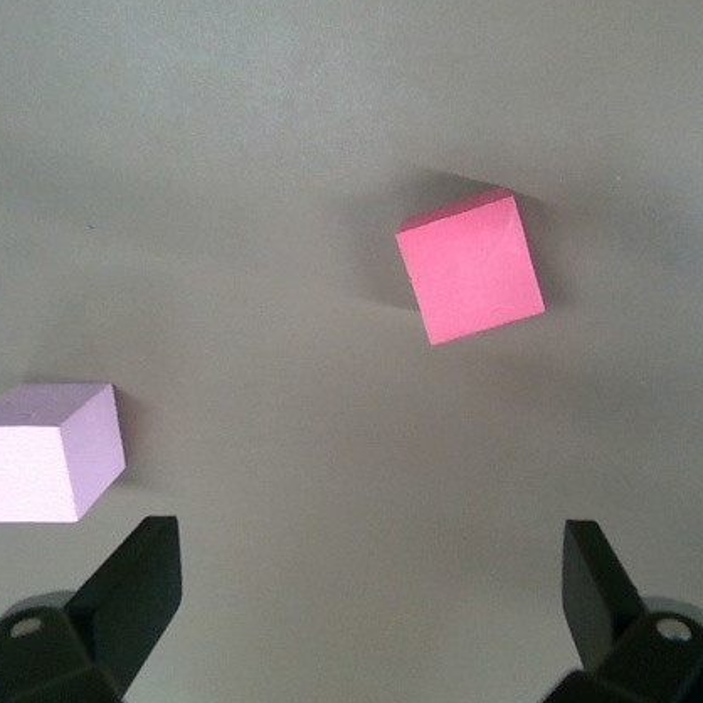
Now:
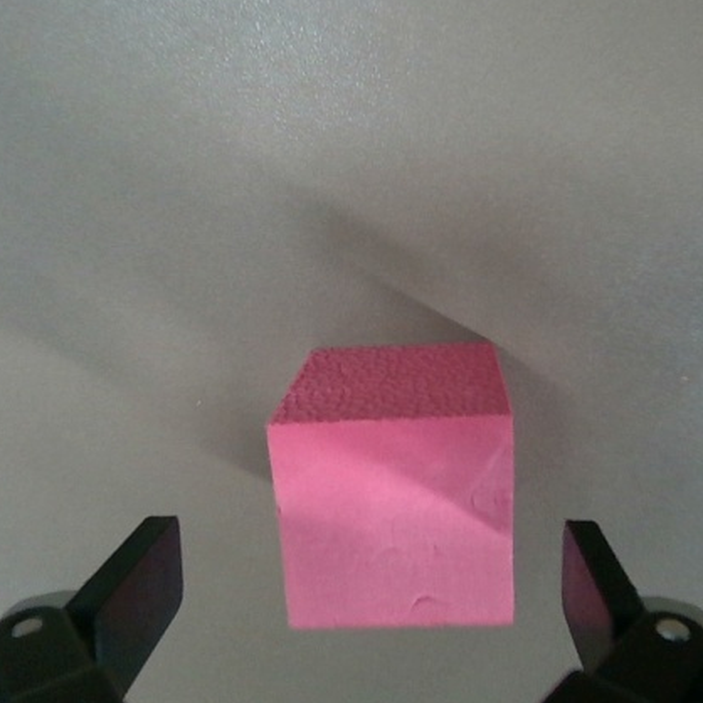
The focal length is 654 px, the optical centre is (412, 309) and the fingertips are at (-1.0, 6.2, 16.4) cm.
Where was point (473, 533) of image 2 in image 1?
[511, 266]
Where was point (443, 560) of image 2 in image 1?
[500, 285]
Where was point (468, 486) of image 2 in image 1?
[501, 241]
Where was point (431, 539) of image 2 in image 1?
[491, 275]
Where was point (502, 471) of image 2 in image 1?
[516, 228]
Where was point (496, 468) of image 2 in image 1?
[513, 227]
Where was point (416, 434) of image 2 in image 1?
[468, 221]
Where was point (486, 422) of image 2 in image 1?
[501, 203]
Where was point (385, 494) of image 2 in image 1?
[461, 256]
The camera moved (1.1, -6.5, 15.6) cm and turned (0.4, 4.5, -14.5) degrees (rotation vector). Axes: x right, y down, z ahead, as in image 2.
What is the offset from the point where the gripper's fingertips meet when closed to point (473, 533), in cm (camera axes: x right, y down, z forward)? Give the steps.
Same point in image 1: (511, 266)
Lens distortion: small
Corrected for the turn = (511, 266) rotated by (-0.4, -4.5, 14.5) degrees = (466, 290)
Disparity in y = 290 − 533 = -243 px
Pixels from centre = 290 − 309 = -19 px
Depth = (focal length × move down − pixels from centre × move ahead) ÷ disparity = (654 × (-6.5) − (-19) × 15.6) ÷ (-243) = (-4251 − (-296.4)) ÷ (-243) = -3954.6 ÷ (-243) = 16.3 cm
Right of the camera = (x − centre x) × depth ÷ focal length = (473 − 412) × 16.3 ÷ 654 = 1.5 cm
Down from the camera = (y − centre y) × depth ÷ focal length = (533 − 309) × 16.3 ÷ 654 = 5.6 cm
Offset = (right, down, depth) − fingertips = (1.5, 5.6, 16.3) − (-1.0, 6.2, 16.4) = (2.5, -0.6, -0.1) cm
Would the fingertips close on that exact spot? maybe
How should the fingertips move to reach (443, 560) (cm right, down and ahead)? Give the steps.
Same point in image 1: (500, 285)
Lens distortion: small
Corrected for the turn = (500, 285) rotated by (-0.4, -4.5, 14.5) degrees = (451, 306)
Disparity in y = 306 − 560 = -254 px
Pixels from centre = 306 − 309 = -3 px
Depth = (focal length × move down − pixels from centre × move ahead) ÷ disparity = (654 × (-6.5) − (-3) × 15.6) ÷ (-254) = (-4251 − (-46.8)) ÷ (-254) = -4204.2 ÷ (-254) = 16.6 cm
Right of the camera = (x − centre x) × depth ÷ focal length = (443 − 412) × 16.6 ÷ 654 = 0.8 cm
Down from the camera = (y − centre y) × depth ÷ focal length = (560 − 309) × 16.6 ÷ 654 = 6.4 cm
Offset = (right, down, depth) − fingertips = (0.8, 6.4, 16.6) − (-1.0, 6.2, 16.4) = (1.8, 0.2, 0.2) cm
Would the fingertips close on that exact spot? yes
